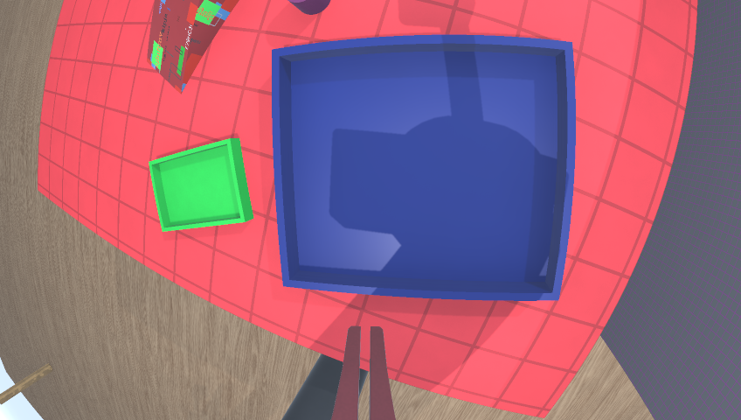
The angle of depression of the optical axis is 73 deg.
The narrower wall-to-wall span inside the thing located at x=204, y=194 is 0.055 metres.
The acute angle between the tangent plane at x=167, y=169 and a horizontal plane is 0 deg.
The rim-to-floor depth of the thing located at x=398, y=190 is 0.018 metres.
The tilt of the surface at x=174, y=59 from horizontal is 26 deg.
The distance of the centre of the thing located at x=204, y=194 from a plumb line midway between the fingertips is 0.168 metres.
